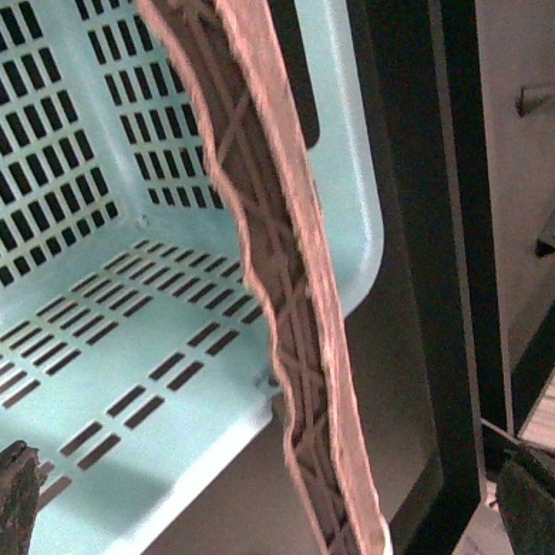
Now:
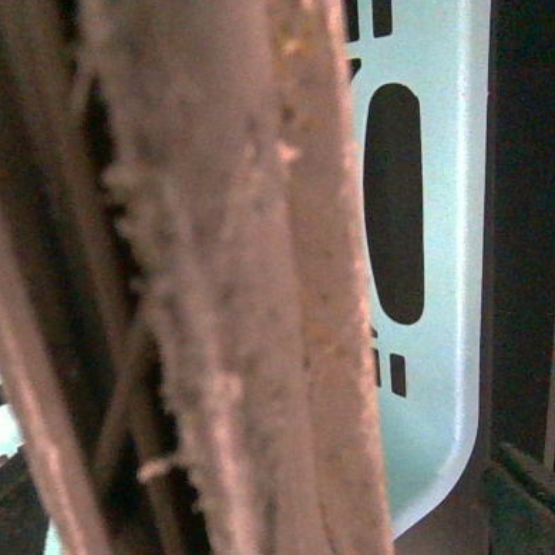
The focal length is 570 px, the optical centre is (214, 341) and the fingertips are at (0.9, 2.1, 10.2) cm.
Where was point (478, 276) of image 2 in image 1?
[357, 86]
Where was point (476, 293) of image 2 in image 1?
[358, 103]
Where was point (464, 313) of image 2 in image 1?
[352, 125]
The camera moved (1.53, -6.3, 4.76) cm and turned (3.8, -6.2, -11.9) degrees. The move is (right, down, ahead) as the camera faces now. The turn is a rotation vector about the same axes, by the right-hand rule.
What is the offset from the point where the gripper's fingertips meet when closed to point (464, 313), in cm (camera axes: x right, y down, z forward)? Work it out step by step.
In image 1: (352, 125)
Lens distortion: small
With the camera's turn undone = (352, 125) rotated by (-3.8, 6.2, 11.9) degrees = (454, 200)
Shift in y = 200 - 313 = -113 px
Pixels from centre = 200 - 341 = -141 px
Depth = (focal length * move down - pixels from centre * move ahead) / shift = (570 * (-6.3) - (-141) * 4.76) / (-113) = (-3591 - (-671.16)) / (-113) = -2919.84 / (-113) = 25.8 cm
Right of the camera = (x - centre x) * depth / focal length = (464 - 214) * 25.8 / 570 = 11.3 cm
Down from the camera = (y - centre y) * depth / focal length = (313 - 341) * 25.8 / 570 = -1.3 cm
From the fingertips = (right, down, depth) - fingertips = (11.3, -1.3, 25.8) - (0.9, 2.1, 10.2) = (10.4, -3.4, 15.6) cm
Between the fingers? no
